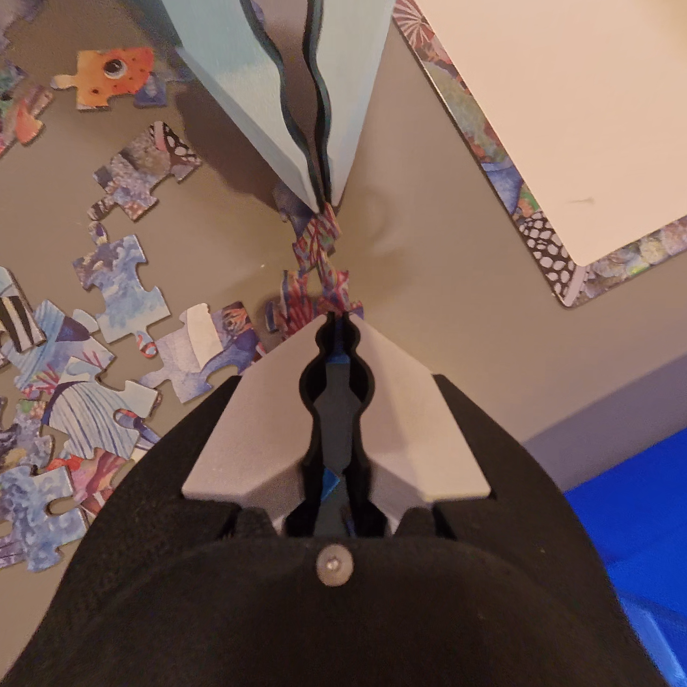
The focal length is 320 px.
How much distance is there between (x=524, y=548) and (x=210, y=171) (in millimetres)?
194

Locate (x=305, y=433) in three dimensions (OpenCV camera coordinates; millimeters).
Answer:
(-9, 21, 76)

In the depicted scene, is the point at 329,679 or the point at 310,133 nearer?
the point at 329,679

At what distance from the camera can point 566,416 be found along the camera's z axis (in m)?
0.153

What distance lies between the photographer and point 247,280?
16.0 cm

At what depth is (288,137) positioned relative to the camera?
10.3 centimetres

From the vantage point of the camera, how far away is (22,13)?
172 millimetres

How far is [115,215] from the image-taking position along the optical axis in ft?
0.533

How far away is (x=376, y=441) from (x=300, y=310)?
9.7 centimetres

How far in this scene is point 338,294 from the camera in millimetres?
155

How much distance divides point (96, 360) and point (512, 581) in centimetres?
18.4

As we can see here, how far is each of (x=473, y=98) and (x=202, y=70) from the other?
0.144m

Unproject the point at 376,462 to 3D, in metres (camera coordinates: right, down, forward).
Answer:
(0.007, 0.026, 0.070)

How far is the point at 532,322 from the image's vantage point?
0.517ft

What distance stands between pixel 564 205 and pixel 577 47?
88mm

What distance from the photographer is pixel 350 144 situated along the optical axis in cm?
11.3

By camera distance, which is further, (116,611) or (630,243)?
(630,243)

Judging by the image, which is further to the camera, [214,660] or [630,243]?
[630,243]

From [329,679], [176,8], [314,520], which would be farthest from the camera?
[314,520]

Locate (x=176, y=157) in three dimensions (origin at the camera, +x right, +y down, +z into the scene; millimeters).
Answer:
(-88, -98, 165)

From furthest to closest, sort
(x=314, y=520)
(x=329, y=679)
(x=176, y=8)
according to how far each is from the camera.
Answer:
(x=314, y=520), (x=176, y=8), (x=329, y=679)

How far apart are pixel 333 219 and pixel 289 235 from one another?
26 millimetres

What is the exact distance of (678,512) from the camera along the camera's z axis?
10.4cm
